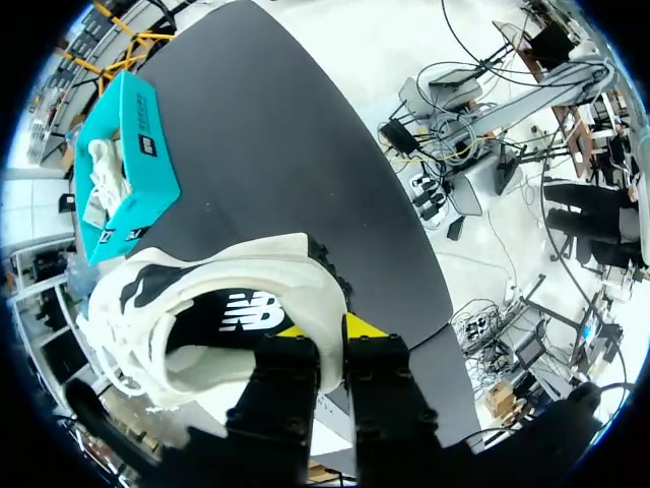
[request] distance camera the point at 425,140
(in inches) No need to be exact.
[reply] 38 in.
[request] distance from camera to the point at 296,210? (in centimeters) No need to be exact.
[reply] 39 cm.
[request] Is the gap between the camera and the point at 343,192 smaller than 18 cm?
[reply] Nope.
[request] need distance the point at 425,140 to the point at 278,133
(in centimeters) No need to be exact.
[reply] 88 cm.
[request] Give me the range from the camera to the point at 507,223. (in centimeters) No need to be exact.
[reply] 116 cm.
